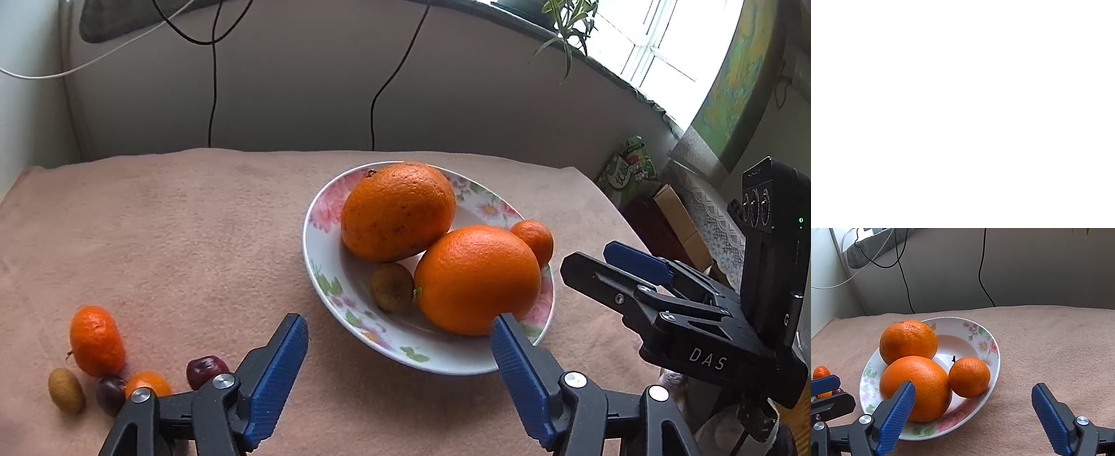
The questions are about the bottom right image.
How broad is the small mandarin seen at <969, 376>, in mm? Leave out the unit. 36
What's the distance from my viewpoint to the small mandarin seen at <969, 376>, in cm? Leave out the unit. 14.5
